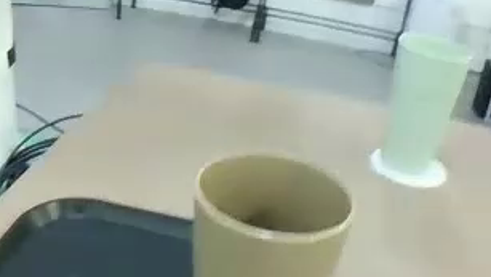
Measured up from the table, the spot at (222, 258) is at 135 mm.
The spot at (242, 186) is 141 mm above the table.
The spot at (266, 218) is 119 mm above the table.
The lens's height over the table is 311 mm.
